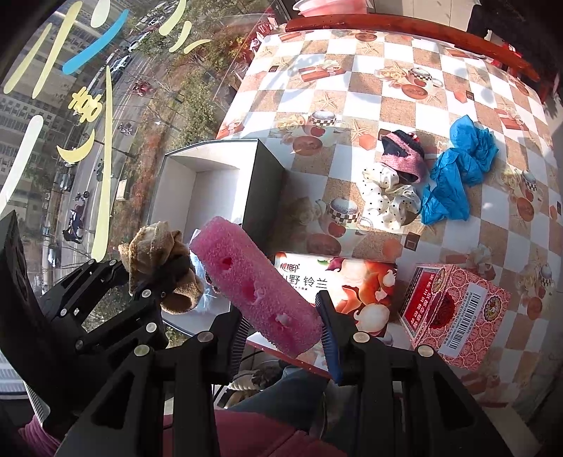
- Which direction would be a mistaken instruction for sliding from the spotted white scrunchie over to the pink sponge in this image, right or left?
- right
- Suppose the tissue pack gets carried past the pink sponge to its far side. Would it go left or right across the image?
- left
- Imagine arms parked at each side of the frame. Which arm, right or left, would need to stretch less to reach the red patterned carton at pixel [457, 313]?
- right
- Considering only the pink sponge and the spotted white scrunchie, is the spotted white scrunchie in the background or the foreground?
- the background
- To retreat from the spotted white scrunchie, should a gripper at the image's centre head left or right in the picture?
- left
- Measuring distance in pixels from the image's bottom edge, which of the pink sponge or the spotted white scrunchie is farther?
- the spotted white scrunchie
